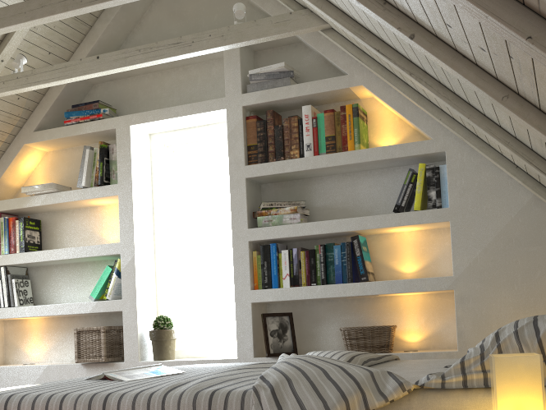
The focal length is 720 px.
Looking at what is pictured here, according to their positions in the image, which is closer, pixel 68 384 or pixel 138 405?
pixel 138 405

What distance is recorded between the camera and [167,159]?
4362 mm

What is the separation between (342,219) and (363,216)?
0.21 m

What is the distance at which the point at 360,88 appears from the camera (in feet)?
12.1

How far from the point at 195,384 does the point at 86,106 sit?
2808 millimetres

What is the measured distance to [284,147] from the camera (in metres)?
3.81

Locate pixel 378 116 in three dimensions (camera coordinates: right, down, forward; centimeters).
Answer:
(54, -45, 381)

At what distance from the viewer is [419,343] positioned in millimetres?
3550

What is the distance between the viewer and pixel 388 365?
2.56 metres

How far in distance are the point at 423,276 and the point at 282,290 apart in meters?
0.71

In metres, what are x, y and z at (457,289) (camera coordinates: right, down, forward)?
(0.86, 0.39, 3.32)

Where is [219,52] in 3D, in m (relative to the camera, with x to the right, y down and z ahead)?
(-0.29, -0.83, 4.13)

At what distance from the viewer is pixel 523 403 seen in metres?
1.30

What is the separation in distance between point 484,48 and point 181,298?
9.79 ft

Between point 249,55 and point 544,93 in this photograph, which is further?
point 249,55

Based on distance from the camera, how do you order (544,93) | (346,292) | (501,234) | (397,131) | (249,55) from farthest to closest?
(249,55) > (397,131) > (346,292) > (501,234) > (544,93)

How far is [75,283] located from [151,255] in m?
0.58

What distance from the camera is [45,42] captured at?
4.16m

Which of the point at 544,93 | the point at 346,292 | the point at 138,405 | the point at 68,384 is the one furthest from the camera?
the point at 346,292

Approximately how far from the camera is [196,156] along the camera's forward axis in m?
4.38

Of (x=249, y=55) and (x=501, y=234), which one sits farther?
(x=249, y=55)

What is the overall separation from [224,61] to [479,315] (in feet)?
6.17

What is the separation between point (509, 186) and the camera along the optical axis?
3.30 meters
